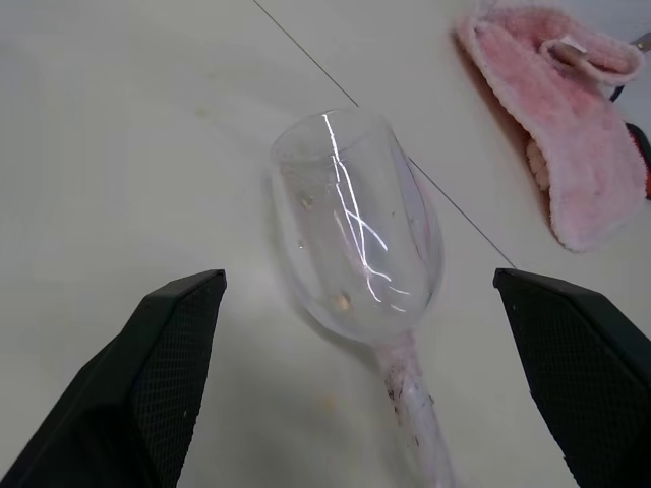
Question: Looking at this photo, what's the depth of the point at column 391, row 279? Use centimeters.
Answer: 17.1 cm

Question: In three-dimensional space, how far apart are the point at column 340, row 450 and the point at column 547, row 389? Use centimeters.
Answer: 12.1 cm

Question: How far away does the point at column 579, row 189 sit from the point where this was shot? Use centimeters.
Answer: 37.1 cm

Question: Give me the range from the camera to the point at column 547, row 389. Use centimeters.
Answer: 7.9 cm

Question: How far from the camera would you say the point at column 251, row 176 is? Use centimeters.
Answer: 21.4 cm

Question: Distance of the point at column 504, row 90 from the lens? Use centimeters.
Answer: 34.8 cm

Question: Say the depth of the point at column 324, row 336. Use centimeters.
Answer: 19.8 cm

